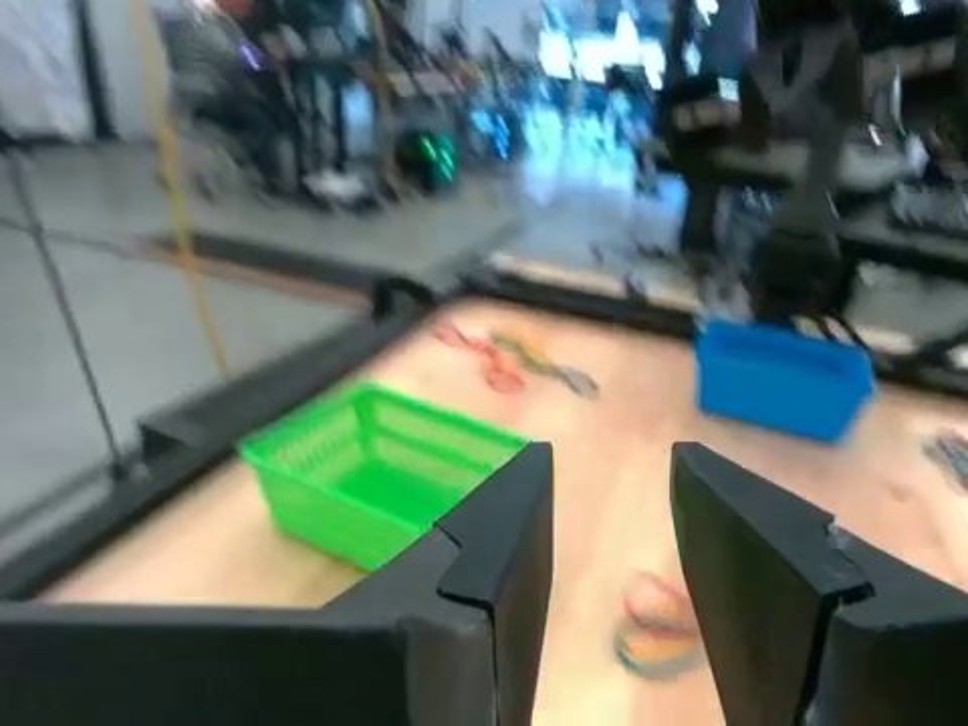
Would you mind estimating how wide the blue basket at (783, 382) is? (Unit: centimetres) approximately 13.9 centimetres
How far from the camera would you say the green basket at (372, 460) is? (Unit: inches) approximately 18.2 inches
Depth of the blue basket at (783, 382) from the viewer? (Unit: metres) approximately 0.553 metres
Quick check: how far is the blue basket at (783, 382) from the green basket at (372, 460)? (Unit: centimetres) approximately 34.0 centimetres
